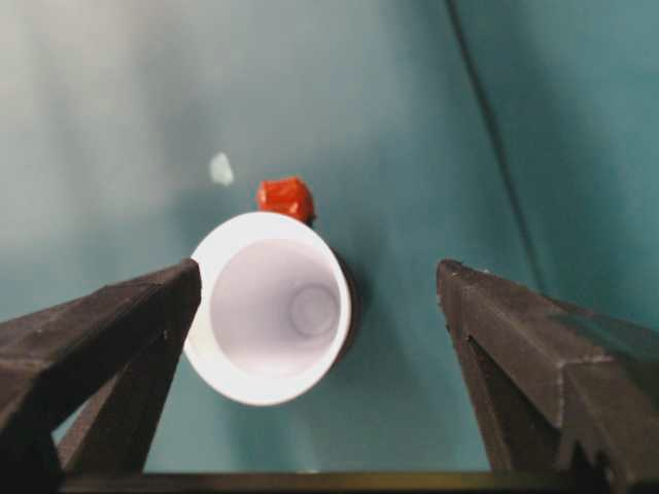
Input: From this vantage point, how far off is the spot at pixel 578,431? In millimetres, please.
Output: 65 mm or so.
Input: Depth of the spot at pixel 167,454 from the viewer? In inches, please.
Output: Roughly 14.2 in.
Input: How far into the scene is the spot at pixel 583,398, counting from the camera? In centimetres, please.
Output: It's 6.4 cm away.
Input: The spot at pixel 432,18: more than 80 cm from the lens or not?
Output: No.
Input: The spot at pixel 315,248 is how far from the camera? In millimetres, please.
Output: 279 mm from the camera.
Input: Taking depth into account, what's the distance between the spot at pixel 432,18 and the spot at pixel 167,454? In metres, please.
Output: About 0.287 m.
